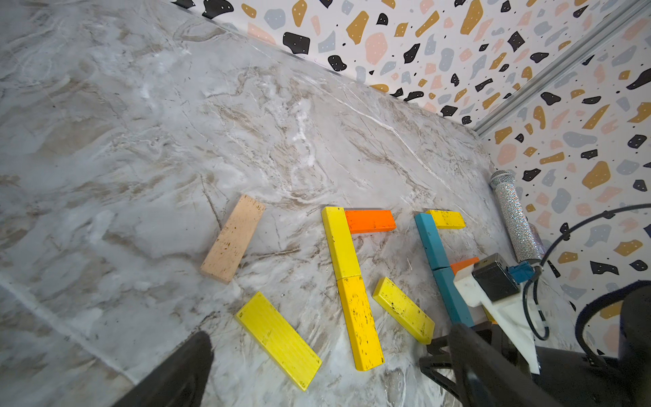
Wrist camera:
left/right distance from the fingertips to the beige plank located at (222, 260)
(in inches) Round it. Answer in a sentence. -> The left-right offset of the beige plank located at (222, 260) with respect to the end effector is 4 in to the left.
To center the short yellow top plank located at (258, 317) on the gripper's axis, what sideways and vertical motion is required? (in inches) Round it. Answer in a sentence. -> The alignment correction needed for the short yellow top plank located at (258, 317) in the end effector's frame is 2 in to the left and 4 in down.
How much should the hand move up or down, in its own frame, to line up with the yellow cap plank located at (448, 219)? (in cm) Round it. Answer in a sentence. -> The gripper's vertical error to the yellow cap plank located at (448, 219), expressed in its own frame, is 12 cm down.
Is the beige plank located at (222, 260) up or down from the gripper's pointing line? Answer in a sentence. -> For pointing at the beige plank located at (222, 260), the required vertical shift in gripper coordinates is down.
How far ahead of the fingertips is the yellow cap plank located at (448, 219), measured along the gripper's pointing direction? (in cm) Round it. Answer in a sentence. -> The approach depth from the fingertips to the yellow cap plank located at (448, 219) is about 31 cm.
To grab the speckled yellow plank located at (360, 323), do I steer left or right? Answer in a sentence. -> The side of the gripper that the speckled yellow plank located at (360, 323) is on is the right.
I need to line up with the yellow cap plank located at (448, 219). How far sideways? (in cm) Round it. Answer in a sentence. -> The left/right displacement of the yellow cap plank located at (448, 219) relative to the tool tip is 24 cm to the right.
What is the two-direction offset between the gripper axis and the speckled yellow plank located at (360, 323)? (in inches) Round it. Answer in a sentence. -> The in-plane displacement from the gripper axis to the speckled yellow plank located at (360, 323) amounts to 2 in to the right and 5 in down.
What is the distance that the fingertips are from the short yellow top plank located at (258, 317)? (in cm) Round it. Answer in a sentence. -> From the fingertips, the distance to the short yellow top plank located at (258, 317) comes to 14 cm.
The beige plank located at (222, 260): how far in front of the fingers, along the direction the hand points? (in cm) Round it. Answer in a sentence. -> The gripper's remaining advance to be level with the beige plank located at (222, 260) is 11 cm.
